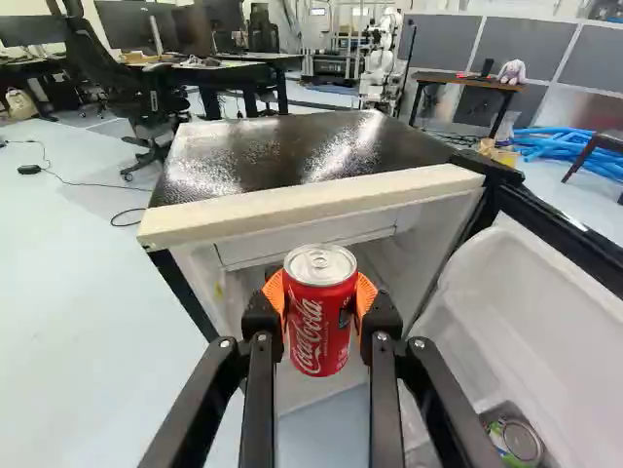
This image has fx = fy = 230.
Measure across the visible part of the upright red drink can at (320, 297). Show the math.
True size ≈ 11.9 cm
Endpoints: (320, 244), (320, 376)
Size in pixels = 376 - 244 = 132 px
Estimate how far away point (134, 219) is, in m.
1.55
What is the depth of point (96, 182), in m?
1.91
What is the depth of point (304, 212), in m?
0.27
